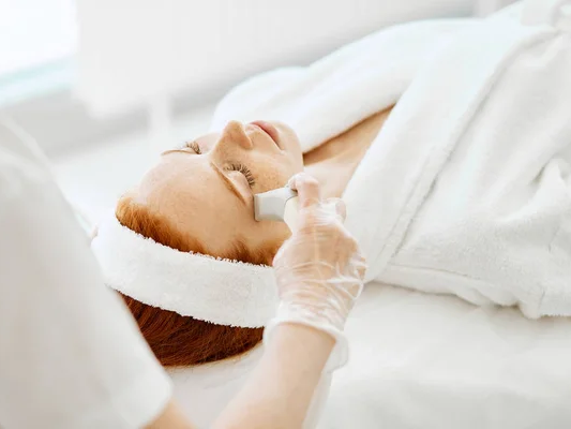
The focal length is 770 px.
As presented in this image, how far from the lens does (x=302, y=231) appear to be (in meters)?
1.01

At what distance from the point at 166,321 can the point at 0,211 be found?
525mm

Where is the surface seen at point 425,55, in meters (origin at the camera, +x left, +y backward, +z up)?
(-0.30, -1.63, 0.34)

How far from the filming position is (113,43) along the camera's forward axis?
2162 millimetres

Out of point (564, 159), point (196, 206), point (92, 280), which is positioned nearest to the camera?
point (92, 280)

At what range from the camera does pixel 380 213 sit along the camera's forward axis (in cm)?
134

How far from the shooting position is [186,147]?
1287mm

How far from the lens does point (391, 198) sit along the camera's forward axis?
136 centimetres

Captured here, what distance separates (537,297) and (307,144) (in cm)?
55

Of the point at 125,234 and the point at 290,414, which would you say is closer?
the point at 290,414

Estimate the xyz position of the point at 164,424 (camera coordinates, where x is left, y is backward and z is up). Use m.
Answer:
(0.12, -0.79, -0.22)

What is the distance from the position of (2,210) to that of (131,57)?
1645 mm

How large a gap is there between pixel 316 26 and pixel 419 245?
5.13 ft

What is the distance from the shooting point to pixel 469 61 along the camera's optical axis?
4.95ft

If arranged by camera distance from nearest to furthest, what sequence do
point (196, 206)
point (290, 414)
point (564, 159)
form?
point (290, 414), point (196, 206), point (564, 159)

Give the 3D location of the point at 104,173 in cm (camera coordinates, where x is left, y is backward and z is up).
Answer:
(55, -231, 12)

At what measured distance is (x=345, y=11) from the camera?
2734 millimetres

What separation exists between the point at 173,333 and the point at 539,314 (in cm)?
59

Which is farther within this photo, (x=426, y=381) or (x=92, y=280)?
(x=426, y=381)

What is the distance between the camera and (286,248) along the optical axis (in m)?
1.00

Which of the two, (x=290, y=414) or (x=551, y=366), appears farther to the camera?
(x=551, y=366)

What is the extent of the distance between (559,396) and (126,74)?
1.54 metres

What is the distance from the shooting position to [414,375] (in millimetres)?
1182
